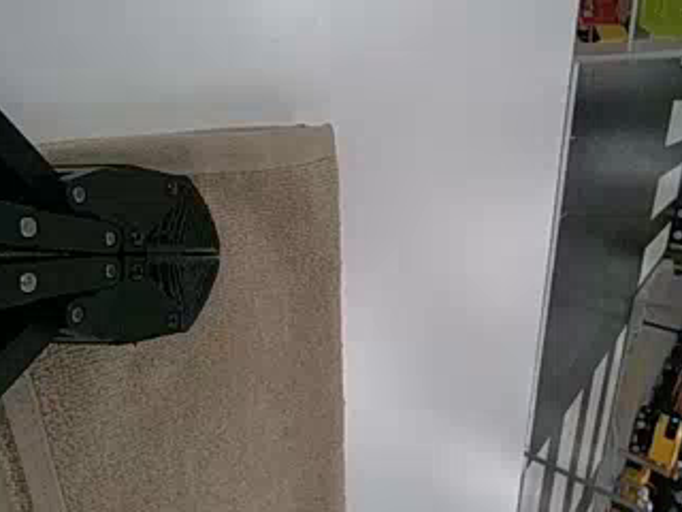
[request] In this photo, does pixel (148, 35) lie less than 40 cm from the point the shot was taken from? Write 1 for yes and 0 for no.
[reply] 1
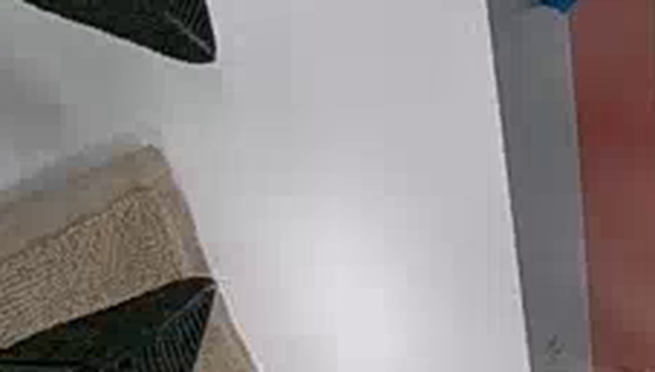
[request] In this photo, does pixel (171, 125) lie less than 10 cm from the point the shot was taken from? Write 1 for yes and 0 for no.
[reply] 0
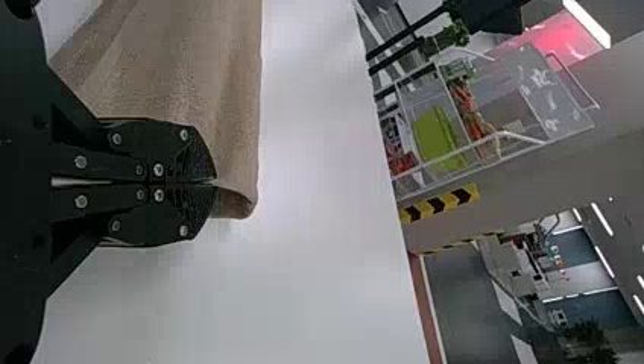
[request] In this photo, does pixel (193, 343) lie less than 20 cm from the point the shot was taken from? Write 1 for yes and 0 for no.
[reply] 0
